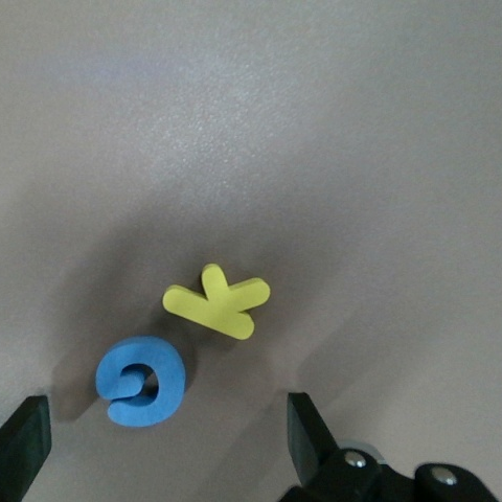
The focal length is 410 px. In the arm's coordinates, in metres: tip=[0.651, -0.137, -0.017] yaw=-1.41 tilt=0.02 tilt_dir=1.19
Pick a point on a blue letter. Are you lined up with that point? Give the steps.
Blue letter: pixel (139, 381)
Spot straight below the gripper: (169, 399)
Error right in the picture ≈ -0.009 m
Error up in the picture ≈ 0.016 m
Picture right, in the arm's axes = (cos(yaw), sin(yaw)) = (cos(-1.41), sin(-1.41)) = (0.160, -0.987)
Picture up, in the arm's axes = (-sin(yaw), cos(yaw)) = (0.987, 0.160)
Move = error right × picture right + error up × picture up = -0.009 × (0.160, -0.987) + 0.016 × (0.987, 0.160) = (0.014, 0.011) m
Goal = tip + move = (0.651, -0.137) + (0.014, 0.011) = (0.665, -0.126) m
Distance to move = √(0.014² + 0.011²) = 0.018 m
Lined up (within 0.02 m)? 0.018 < 0.02, so yes
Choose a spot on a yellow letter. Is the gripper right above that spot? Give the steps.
Yellow letter: pixel (219, 299)
Spot straight below the gripper: (169, 399)
Error right in the picture ≈ 0.020 m
Error up in the picture ≈ 0.045 m
Picture right, in the arm's axes = (cos(yaw), sin(yaw)) = (cos(-1.41), sin(-1.41)) = (0.160, -0.987)
Picture up, in the arm's axes = (-sin(yaw), cos(yaw)) = (0.987, 0.160)
Move = error right × picture right + error up × picture up = 0.020 × (0.160, -0.987) + 0.045 × (0.987, 0.160) = (0.048, -0.013) m
Goal = tip + move = (0.651, -0.137) + (0.048, -0.013) = (0.699, -0.150) m
Distance to move = √(0.048² + (-0.013)²) = 0.050 m
Lined up (within 0.02 m)? 0.050 ≥ 0.02, so no
